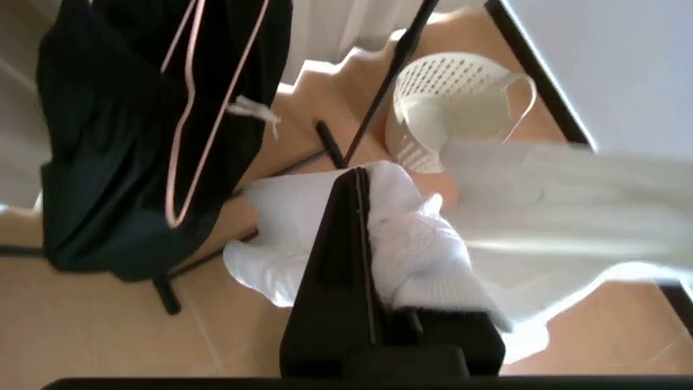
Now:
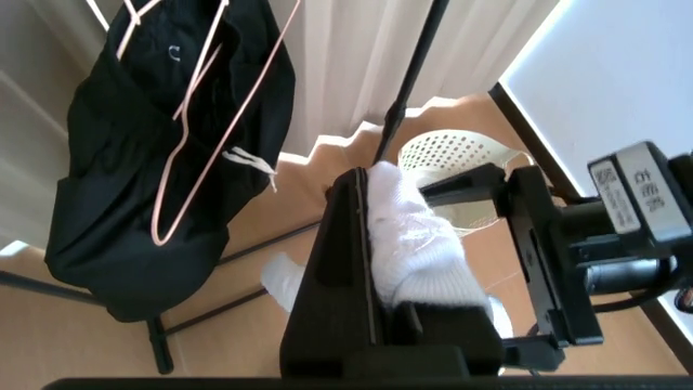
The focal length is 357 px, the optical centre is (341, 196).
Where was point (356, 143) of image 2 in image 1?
[345, 70]
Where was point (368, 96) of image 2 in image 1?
[359, 19]
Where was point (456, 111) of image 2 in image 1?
[450, 27]
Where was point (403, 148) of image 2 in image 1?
[398, 76]
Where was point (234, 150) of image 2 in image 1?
[237, 100]
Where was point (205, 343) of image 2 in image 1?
[209, 285]
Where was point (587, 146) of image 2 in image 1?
[588, 65]
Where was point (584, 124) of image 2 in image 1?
[587, 40]
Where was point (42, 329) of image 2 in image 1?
[42, 283]
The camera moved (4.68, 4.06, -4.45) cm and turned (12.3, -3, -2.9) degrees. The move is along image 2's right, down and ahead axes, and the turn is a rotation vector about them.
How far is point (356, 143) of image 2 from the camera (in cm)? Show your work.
Same point in image 1: (345, 70)
Lens distortion: small
Corrected for the turn = (345, 70) rotated by (-12.3, 3, 2.9) degrees = (367, 152)
Parallax in x = 367 − 356 = 11 px
Pixels from centre = 367 − 341 = 26 px
Depth = (focal length × move right − pixels from centre × move ahead) / parallax = (357 × 4.68 − 26 × (-4.45)) / 11 = (1670.76 − (-115.7)) / 11 = 1786.46 / 11 = 162.4 cm
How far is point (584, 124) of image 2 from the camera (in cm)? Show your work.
Same point in image 1: (587, 40)
Lens distortion: small
Corrected for the turn = (587, 40) rotated by (-12.3, 3, 2.9) degrees = (604, 133)
Parallax in x = 604 − 584 = 20 px
Pixels from centre = 604 − 341 = 263 px
Depth = (focal length × move right − pixels from centre × move ahead) / parallax = (357 × 4.68 − 263 × (-4.45)) / 20 = (1670.76 − (-1170.35)) / 20 = 2841.11 / 20 = 142.1 cm
